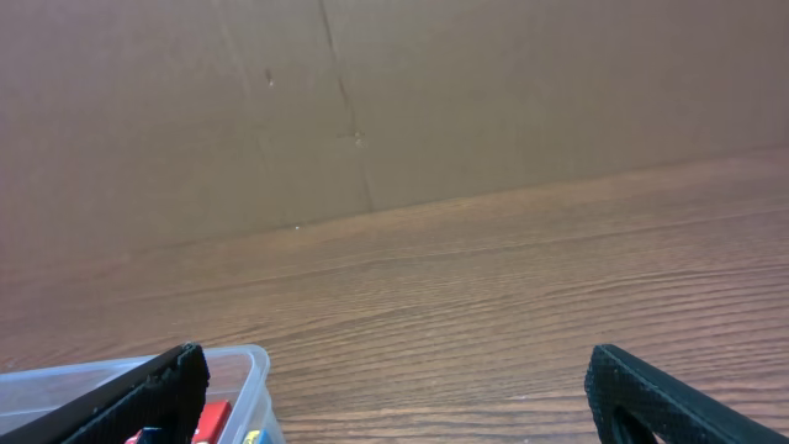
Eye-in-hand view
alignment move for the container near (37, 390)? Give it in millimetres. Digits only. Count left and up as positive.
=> (245, -150)
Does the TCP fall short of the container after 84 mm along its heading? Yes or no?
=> Yes
